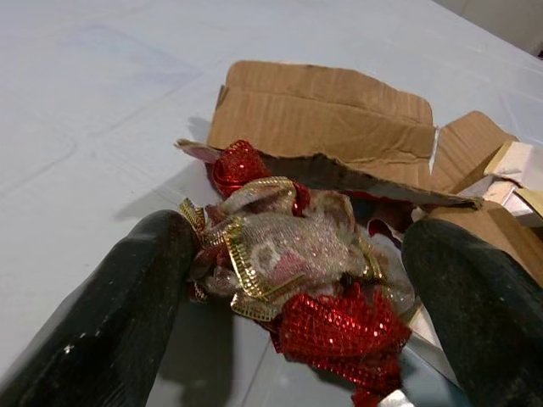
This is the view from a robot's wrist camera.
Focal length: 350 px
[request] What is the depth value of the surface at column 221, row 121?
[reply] 16.0 centimetres
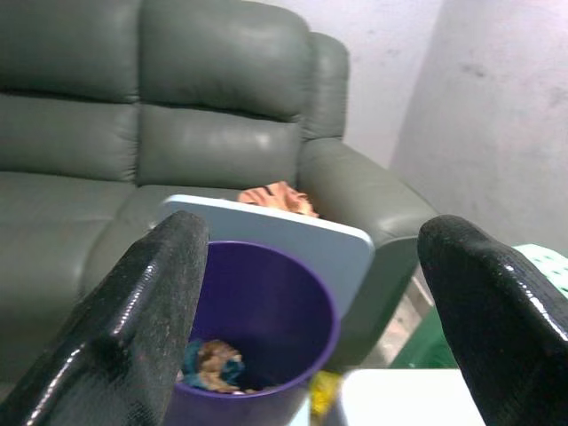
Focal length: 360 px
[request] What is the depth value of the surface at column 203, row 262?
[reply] 10.1 centimetres
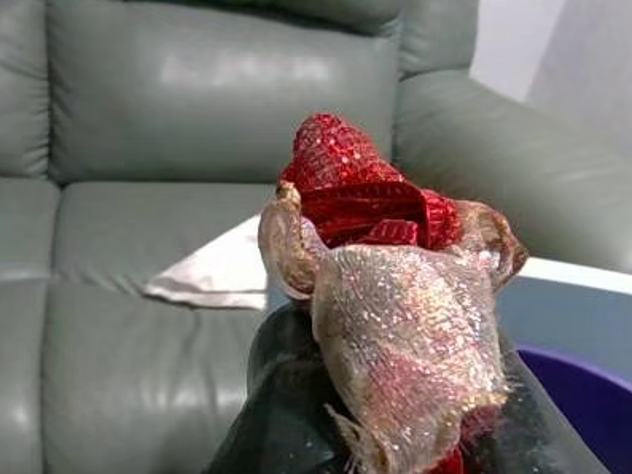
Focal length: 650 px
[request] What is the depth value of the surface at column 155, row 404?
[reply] 55.3 centimetres
